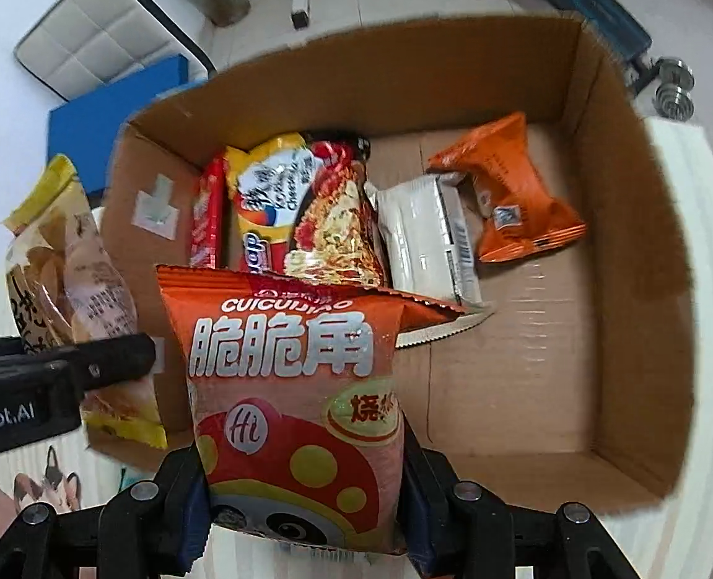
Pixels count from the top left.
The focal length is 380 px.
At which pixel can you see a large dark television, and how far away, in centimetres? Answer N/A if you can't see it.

N/A

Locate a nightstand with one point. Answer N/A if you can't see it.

N/A

What is the Euclidean distance between the box located at [624, 246] and pixel [339, 151]? Answer N/A if you can't see it.

Approx. 19.9 centimetres.

Find the depth of the orange bag located at [295, 394]. Answer N/A if you can't see it.

Approx. 7.8 centimetres.

